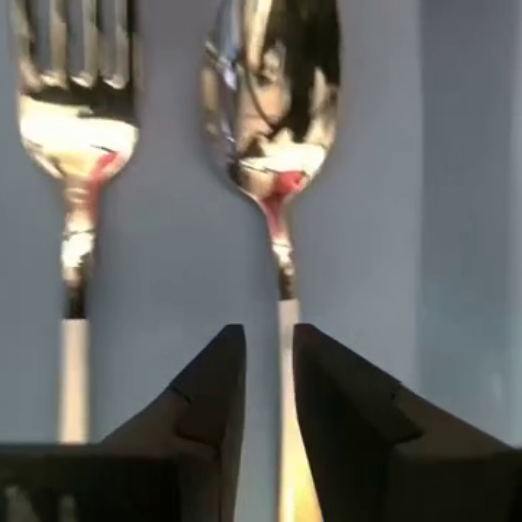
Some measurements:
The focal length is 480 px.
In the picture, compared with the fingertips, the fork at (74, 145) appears higher.
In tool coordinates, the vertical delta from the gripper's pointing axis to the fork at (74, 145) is 4.2 centimeters up.
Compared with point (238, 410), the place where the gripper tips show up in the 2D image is higher.
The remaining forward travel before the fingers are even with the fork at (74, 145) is 1.2 centimeters.
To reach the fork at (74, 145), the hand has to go left.
